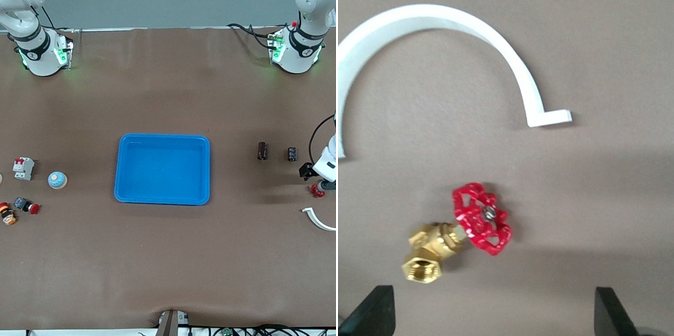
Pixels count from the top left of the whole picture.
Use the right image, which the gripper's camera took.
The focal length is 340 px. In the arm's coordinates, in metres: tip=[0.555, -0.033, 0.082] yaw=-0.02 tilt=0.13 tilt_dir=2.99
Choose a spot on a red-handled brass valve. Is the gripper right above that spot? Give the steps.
Red-handled brass valve: at (463, 234)
Spot straight below the gripper: (518, 251)
Gap right in the image ≈ -0.031 m
Gap up in the image ≈ 0.020 m
Image right, in the arm's axes = (cos(yaw), sin(yaw)) = (cos(-0.02), sin(-0.02)) = (1.000, -0.020)
Image up, in the arm's axes = (-sin(yaw), cos(yaw)) = (0.020, 1.000)
Move = gap right · image right + gap up · image up = -0.031 · (1.000, -0.020) + 0.020 · (0.020, 1.000) = (-0.031, 0.021) m
Target = tip + move = (0.555, -0.033) + (-0.031, 0.021) = (0.524, -0.012) m
Length of the move = √((-0.031)² + 0.021²) = 0.037 m
Lined up (within 0.02 m)? 0.037 ≥ 0.02, so no
